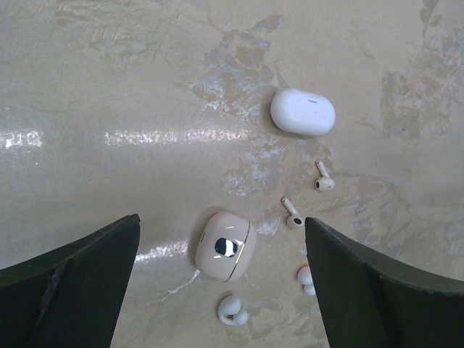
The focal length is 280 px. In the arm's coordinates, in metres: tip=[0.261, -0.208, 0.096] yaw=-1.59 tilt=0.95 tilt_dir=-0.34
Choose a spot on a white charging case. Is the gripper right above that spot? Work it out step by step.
White charging case: at (303, 112)
Going straight down, the gripper lands at: (181, 210)
Offset right in the image ~ 0.100 m
Offset up in the image ~ 0.084 m
Image right, in the arm's axes = (cos(yaw), sin(yaw)) = (cos(-1.59), sin(-1.59)) = (-0.019, -1.000)
Image up, in the arm's axes = (-sin(yaw), cos(yaw)) = (1.000, -0.019)
Move = offset right * image right + offset up * image up = 0.100 * (-0.019, -1.000) + 0.084 * (1.000, -0.019) = (0.082, -0.102) m
New position = tip + move = (0.261, -0.208) + (0.082, -0.102) = (0.343, -0.310) m
Distance to move = sqrt(0.082**2 + (-0.102)**2) = 0.131 m
Lined up (within 0.02 m)? 0.131 >= 0.02, so no
